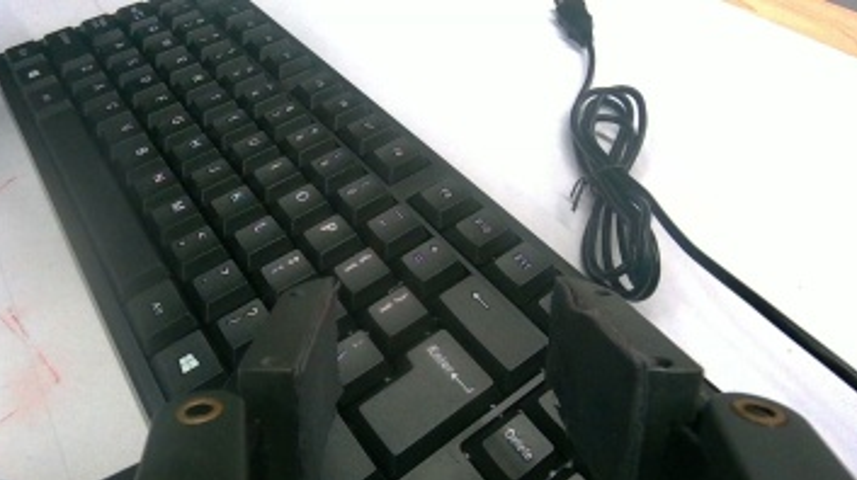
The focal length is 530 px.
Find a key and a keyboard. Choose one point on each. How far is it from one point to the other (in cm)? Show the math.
Key: at (479, 311), depth ~ 15.3 cm
Keyboard: at (241, 185), depth ~ 19.1 cm
Gap in the image plane ~ 9.1 cm
Depth gap = 19.1 - 15.3 = 3.8 cm
Distance = sqrt(gap in the image plane**2 + depth gap**2) = sqrt(9.1**2 + 3.8**2) = 9.9 cm
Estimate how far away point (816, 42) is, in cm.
28.6
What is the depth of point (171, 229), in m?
0.179
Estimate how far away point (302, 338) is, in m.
0.082
